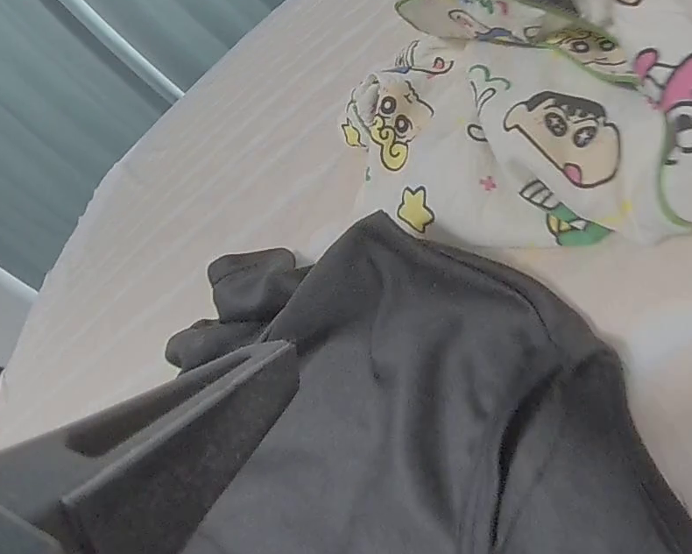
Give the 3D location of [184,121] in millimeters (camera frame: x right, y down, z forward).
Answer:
(-348, -299, 927)

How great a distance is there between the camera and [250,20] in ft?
4.461

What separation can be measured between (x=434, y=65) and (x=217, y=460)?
222mm

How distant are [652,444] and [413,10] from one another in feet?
0.683

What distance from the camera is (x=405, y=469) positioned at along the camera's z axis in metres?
0.151

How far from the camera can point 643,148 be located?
0.392 ft

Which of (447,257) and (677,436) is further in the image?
(447,257)

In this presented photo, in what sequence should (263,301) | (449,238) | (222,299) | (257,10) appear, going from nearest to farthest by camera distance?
(449,238) < (263,301) < (222,299) < (257,10)

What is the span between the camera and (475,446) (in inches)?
5.51

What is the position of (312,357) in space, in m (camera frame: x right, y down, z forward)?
(-0.015, 0.034, 0.204)

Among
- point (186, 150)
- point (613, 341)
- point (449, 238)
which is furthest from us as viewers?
point (186, 150)

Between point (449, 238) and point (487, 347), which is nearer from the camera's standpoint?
point (487, 347)

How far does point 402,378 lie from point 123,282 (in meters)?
0.524

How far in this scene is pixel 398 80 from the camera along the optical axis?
0.746 ft

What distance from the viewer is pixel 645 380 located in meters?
0.120

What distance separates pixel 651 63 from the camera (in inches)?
4.09

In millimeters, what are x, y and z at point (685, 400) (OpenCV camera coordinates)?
(91, 42, 109)

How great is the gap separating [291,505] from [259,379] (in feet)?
0.367

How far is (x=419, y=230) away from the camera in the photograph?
207mm

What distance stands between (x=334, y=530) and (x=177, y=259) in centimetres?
36.6

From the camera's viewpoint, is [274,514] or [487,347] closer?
[487,347]

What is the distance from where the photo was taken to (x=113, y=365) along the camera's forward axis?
0.473 m

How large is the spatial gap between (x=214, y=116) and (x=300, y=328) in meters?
0.623
